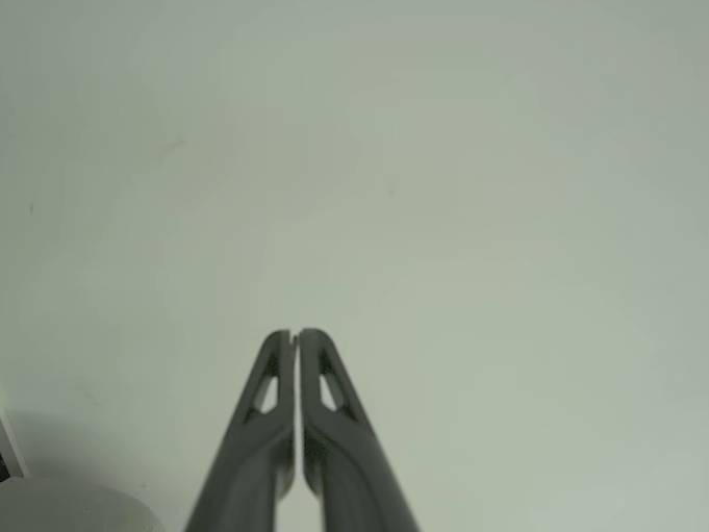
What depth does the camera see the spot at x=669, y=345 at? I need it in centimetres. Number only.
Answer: 72.5
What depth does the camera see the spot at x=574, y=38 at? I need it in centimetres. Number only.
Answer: 54.1
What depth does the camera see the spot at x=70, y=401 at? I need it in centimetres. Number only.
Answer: 68.4
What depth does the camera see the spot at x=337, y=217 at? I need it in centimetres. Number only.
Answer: 59.9
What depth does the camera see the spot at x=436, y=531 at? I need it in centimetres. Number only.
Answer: 87.5
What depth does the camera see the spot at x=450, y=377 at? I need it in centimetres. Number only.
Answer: 72.5
